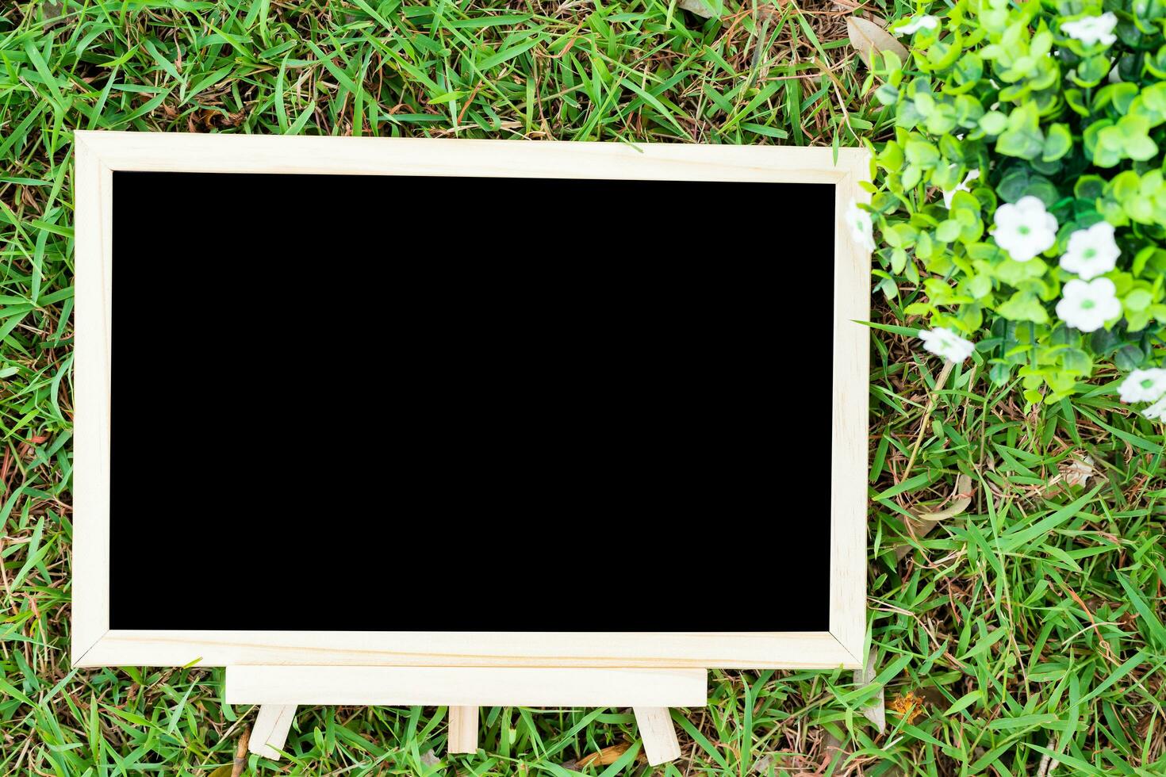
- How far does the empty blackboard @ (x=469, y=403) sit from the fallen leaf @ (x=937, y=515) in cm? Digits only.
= 19.3
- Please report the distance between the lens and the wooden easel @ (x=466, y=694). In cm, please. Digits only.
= 39.9
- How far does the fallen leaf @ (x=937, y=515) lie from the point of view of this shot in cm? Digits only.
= 42.9
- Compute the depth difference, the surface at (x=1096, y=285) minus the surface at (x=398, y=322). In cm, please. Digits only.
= -9.6
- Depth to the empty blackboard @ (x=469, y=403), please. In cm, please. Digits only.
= 39.8
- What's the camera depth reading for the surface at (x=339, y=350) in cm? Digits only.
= 39.7
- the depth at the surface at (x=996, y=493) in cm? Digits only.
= 43.3
